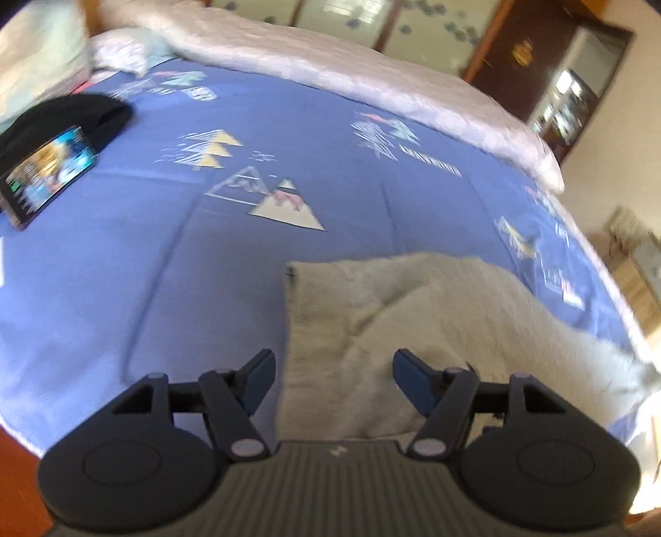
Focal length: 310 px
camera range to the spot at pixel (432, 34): 155.4 centimetres
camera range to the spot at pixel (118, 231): 24.7 centimetres
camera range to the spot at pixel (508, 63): 173.6 centimetres
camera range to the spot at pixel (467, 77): 174.9 centimetres
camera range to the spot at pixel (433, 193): 52.1 centimetres
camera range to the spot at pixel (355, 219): 38.6 centimetres
